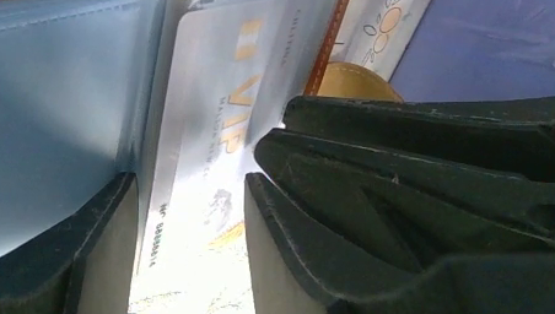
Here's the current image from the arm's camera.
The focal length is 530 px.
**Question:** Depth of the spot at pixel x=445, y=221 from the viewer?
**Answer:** 14.2 cm.

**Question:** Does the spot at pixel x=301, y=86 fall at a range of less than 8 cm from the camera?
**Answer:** No.

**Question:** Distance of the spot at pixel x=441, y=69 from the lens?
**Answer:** 23.2 cm.

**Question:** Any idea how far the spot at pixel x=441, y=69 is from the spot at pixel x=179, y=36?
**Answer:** 14.1 cm.

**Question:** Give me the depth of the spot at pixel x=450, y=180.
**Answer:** 13.8 cm.

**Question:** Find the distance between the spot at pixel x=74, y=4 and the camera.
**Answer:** 10.1 cm.

